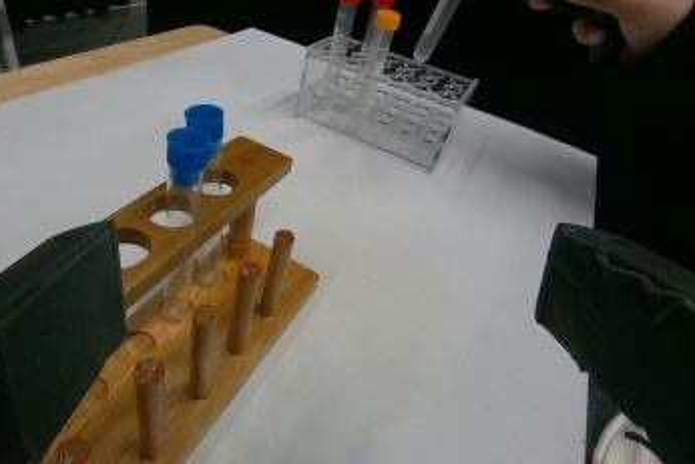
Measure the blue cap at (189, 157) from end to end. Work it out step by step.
Actual size ≈ 2.2 cm
Edge pixels: (189, 129), (189, 185)
Apparent size = 185 − 129 = 56 px
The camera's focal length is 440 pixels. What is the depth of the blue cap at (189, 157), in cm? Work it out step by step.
Depth = focal length × actual size / apparent size = 440 × 2.2 / 56 = 17.3 cm
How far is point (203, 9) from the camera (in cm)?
142.8
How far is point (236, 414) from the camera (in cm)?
21.0
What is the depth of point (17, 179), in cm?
31.5
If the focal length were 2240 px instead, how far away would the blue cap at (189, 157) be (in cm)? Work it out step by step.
Depth = focal length × actual size / apparent size = 2240 × 2.2 / 56 = 88.0 cm
